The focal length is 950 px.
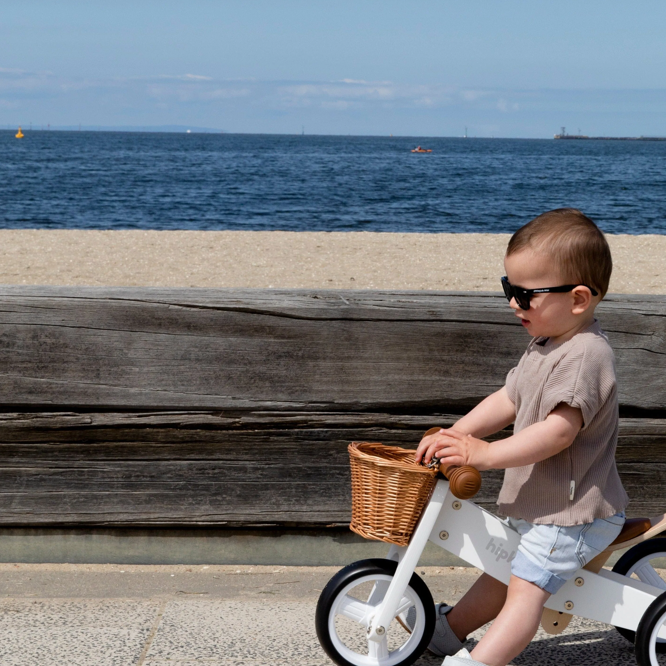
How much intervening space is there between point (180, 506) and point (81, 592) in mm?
409

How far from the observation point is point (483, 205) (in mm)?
36631

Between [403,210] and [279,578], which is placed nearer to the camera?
[279,578]

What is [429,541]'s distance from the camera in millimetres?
3262

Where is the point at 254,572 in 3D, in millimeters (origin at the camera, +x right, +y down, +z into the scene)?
(-266, 811, 3244)

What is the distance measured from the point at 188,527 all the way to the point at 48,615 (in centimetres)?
53

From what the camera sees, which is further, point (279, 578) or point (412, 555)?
point (279, 578)

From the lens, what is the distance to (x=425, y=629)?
2518 mm

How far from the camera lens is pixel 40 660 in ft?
8.54

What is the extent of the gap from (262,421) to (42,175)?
199 feet

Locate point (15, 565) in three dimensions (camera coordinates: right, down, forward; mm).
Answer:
(-1075, 787, 3260)

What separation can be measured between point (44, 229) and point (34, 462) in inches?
676

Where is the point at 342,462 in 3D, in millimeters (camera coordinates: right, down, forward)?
(32, 426, 3142)

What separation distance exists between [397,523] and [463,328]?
899mm

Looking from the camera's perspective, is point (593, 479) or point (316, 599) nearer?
point (593, 479)

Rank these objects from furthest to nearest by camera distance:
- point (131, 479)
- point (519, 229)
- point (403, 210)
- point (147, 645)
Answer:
point (403, 210) > point (131, 479) > point (147, 645) > point (519, 229)

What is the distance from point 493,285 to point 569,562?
8.31 m

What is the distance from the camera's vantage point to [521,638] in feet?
7.74

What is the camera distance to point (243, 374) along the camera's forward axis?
10.1ft

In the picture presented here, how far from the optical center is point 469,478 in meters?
2.30

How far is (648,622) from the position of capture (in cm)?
237

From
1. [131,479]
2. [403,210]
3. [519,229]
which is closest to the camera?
[519,229]

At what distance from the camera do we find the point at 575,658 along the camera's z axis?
271cm
